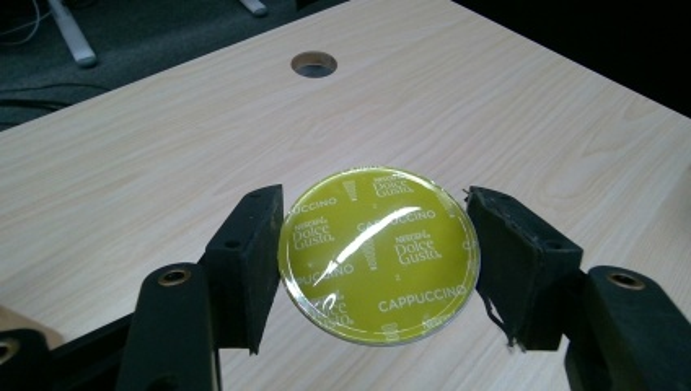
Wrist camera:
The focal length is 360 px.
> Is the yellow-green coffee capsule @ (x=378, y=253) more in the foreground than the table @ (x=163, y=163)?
Yep.
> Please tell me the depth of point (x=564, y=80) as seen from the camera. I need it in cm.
Approximately 39.5 centimeters.
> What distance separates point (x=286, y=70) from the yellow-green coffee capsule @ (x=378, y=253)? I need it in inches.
Best guess: 13.0 inches.
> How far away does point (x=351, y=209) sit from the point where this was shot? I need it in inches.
About 3.7 inches from the camera.
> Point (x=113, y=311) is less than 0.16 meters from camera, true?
Nope.
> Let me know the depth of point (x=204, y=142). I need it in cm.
Somewhere near 30.7 centimeters.
